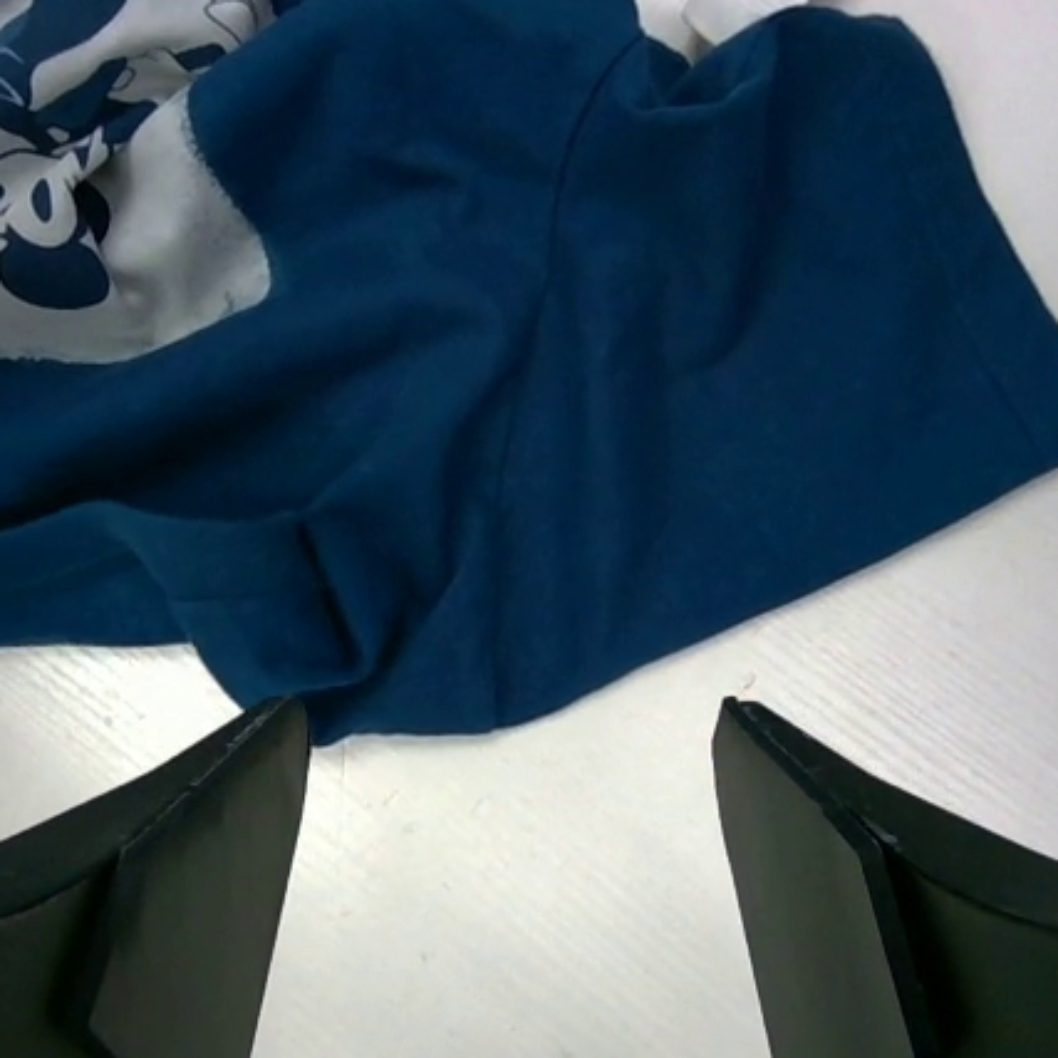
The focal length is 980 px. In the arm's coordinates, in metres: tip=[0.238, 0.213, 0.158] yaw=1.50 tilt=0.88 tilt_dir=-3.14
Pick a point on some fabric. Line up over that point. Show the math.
Fabric: at (419, 353)
Where the gripper would land: (562, 661)
Error right in the image ≈ -0.042 m
Error up in the image ≈ 0.094 m
Image right, in the arm's axes = (cos(yaw), sin(yaw)) = (cos(1.50), sin(1.50)) = (0.071, 0.997)
Image up, in the arm's axes = (-sin(yaw), cos(yaw)) = (-0.997, 0.071)
Move = error right × image right + error up × image up = -0.042 × (0.071, 0.997) + 0.094 × (-0.997, 0.071) = (-0.097, -0.035) m
Goal = tip + move = (0.238, 0.213) + (-0.097, -0.035) = (0.141, 0.178) m
Length of the move = √((-0.097)² + (-0.035)²) = 0.103 m
Lined up before moving (within 0.02 m)? 0.103 ≥ 0.02, so no
